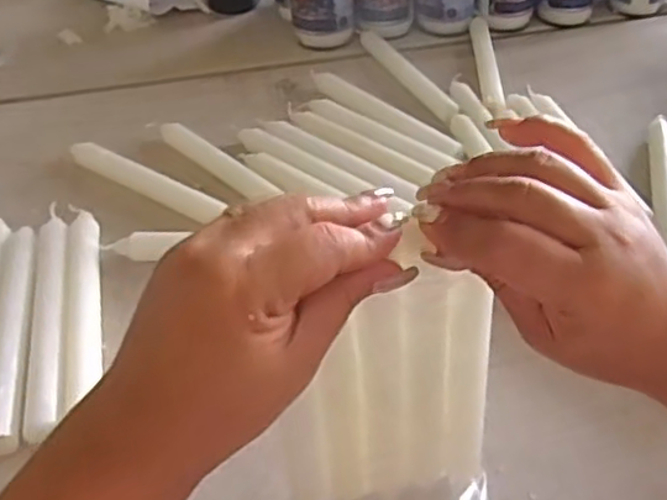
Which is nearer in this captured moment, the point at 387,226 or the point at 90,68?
the point at 387,226

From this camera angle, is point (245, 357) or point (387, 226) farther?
point (387, 226)

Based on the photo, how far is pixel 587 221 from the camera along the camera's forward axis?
0.265 m

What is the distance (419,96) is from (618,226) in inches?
19.29

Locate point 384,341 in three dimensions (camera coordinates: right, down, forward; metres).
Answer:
(0.026, 0.041, 0.349)

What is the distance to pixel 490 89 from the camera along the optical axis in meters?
0.737

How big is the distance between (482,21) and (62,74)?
49.5 cm

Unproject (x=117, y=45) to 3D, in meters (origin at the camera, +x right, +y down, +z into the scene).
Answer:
(-0.257, -0.252, 0.906)

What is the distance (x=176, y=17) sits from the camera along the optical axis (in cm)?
94.1

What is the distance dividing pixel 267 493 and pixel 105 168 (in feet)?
1.168

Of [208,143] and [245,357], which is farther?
[208,143]

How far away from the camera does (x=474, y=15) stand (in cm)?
86.8

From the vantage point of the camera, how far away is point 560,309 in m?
0.270

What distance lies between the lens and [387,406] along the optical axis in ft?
1.248

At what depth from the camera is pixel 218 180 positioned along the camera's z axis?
2.206 feet

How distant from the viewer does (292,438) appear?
390mm

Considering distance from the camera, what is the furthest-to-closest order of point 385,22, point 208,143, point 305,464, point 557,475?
point 385,22
point 208,143
point 557,475
point 305,464

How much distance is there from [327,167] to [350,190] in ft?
0.102

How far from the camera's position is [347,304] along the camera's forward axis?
0.950ft

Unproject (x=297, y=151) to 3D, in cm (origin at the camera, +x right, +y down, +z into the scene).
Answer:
(-3.0, -9.2, 67.2)

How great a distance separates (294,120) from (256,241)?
0.470 meters

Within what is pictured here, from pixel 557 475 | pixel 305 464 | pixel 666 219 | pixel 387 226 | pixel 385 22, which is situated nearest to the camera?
pixel 387 226
